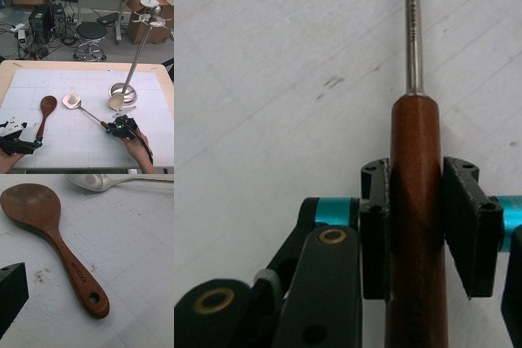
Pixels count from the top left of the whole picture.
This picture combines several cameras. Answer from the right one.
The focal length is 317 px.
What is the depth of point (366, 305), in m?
0.11
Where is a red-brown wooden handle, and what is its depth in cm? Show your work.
Pixel: (414, 218)
Edge pixels: (390, 173), (440, 173)
Size in pixels = 440 − 390 = 50 px
Real size ≈ 1.4 cm
Distance from the camera = focal length × real size / size in pixels = 317 × 1.4 / 50 = 8.9 cm
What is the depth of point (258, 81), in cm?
15.0
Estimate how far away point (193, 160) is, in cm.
13.9
